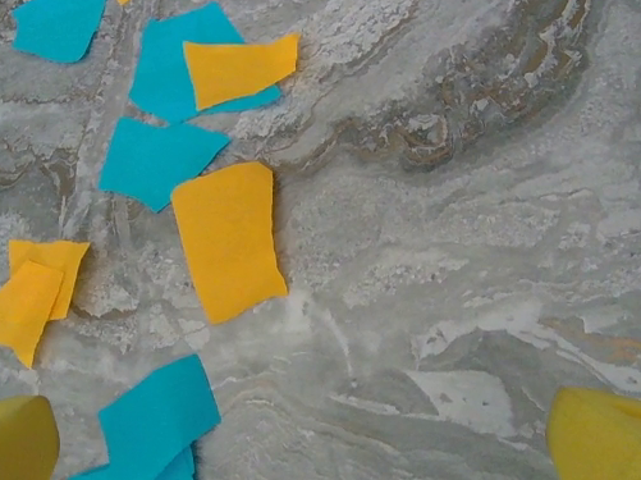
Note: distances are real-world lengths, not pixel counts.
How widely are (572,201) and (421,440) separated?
0.10 meters

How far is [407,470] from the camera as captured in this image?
0.17 meters

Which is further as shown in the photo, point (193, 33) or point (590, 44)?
point (193, 33)

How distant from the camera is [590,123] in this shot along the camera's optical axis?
0.18 meters

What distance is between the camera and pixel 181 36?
0.25 metres

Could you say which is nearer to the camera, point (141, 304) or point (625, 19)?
point (625, 19)

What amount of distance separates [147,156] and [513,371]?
0.18 m

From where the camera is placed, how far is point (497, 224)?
0.18 metres

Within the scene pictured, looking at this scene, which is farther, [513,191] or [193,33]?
[193,33]

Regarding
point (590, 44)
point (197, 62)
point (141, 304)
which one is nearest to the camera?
point (590, 44)

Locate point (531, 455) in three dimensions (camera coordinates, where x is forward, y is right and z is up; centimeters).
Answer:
(16.5, 6.8, -6.9)

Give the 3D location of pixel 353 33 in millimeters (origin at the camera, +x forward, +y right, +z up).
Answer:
(222, 15, 92)

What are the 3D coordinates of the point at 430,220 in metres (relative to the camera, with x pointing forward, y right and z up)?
(0.192, 0.042, 0.007)

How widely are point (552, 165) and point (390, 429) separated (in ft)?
0.36

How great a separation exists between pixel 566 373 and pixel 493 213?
59mm

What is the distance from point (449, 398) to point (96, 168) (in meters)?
0.20

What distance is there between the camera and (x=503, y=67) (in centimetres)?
19.8

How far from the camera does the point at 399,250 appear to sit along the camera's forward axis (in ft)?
0.63

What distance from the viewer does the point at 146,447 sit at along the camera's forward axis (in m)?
0.20

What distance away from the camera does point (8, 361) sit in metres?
0.24

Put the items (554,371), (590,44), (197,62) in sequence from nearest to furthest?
(554,371) → (590,44) → (197,62)

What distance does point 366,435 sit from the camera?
18.1cm

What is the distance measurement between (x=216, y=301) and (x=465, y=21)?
0.513ft
